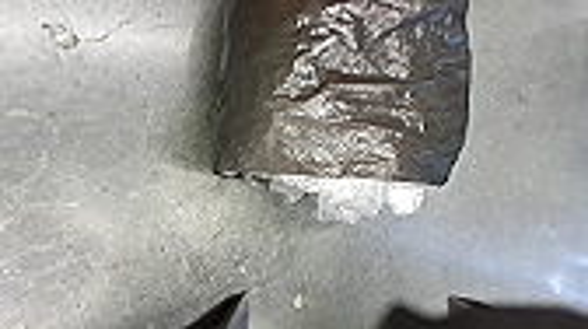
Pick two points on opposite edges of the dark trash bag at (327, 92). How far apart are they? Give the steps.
Physical size ≈ 26.7 cm
Opposite edges: (222, 92), (467, 92)
Apparent size = 467 − 222 = 245 px
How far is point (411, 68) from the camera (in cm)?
31.7
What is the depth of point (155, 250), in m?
0.366
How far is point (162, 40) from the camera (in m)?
0.367
